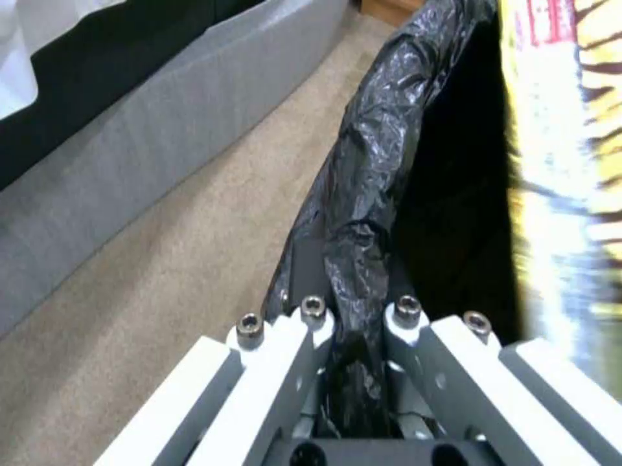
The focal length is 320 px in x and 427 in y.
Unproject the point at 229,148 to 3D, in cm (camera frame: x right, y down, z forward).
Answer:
(-17.3, -13.1, 66.5)

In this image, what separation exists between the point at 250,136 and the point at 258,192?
0.129 m

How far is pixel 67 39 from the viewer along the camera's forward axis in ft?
1.034

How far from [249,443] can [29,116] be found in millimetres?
387

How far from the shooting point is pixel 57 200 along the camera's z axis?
1.337 ft

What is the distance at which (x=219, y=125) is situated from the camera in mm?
610

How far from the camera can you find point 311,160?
684 mm

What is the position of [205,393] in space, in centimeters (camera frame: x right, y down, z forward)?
(-2.5, 2.8, 7.2)

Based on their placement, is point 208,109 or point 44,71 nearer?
point 44,71

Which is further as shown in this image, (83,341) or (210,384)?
(83,341)

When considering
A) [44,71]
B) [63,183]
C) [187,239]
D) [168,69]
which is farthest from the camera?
[187,239]

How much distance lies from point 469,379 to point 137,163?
21.12 inches

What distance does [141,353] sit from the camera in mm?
442

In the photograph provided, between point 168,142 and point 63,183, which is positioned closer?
point 63,183

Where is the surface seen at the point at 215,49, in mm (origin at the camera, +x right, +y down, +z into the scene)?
(-161, -227, 524)

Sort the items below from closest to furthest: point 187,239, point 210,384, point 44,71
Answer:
point 210,384 → point 44,71 → point 187,239

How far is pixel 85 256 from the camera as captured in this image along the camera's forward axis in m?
0.485

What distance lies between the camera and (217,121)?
0.599 meters

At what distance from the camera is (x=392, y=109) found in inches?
5.16

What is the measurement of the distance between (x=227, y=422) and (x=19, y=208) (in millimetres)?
453

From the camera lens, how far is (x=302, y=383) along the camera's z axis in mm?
84

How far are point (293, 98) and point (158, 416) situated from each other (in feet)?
2.535

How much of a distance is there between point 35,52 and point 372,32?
36.53 inches
